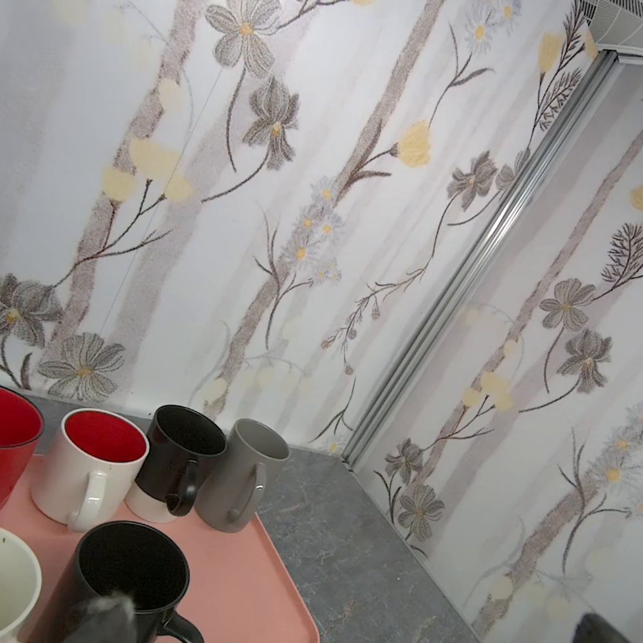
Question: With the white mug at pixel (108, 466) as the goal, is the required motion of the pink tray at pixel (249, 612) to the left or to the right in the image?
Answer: left

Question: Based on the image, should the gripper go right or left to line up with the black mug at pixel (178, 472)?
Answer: left

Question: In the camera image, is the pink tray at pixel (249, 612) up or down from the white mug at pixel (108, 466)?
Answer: down

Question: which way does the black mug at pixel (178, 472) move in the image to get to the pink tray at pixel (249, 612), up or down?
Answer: down

